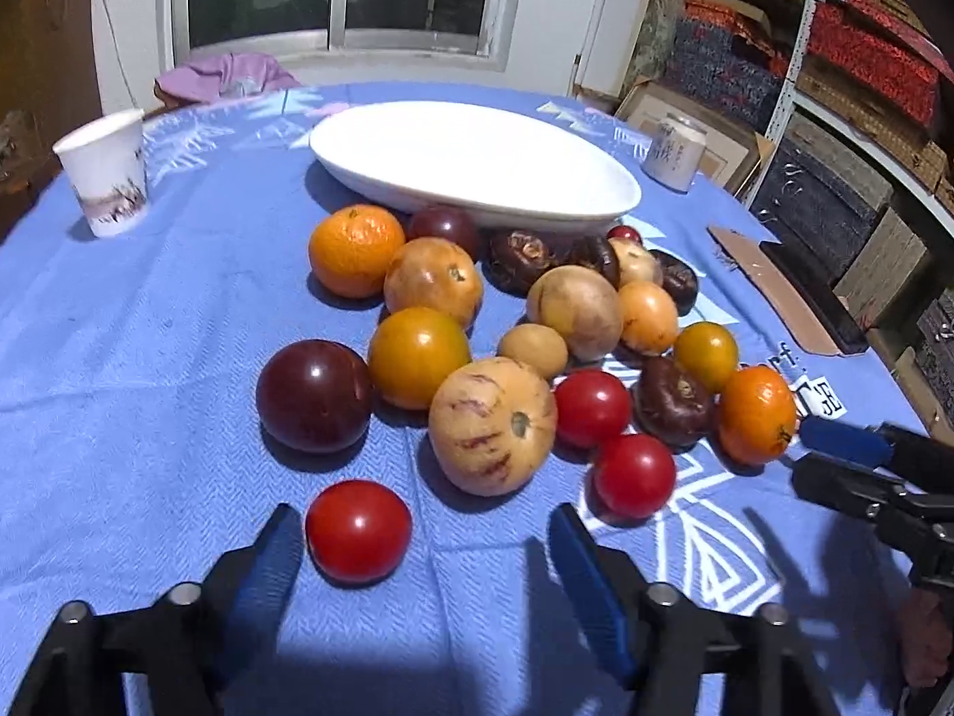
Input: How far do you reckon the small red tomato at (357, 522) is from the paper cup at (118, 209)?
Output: 28.7 cm
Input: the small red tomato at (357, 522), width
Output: 3.0 cm
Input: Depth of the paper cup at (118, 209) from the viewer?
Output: 21.7 cm
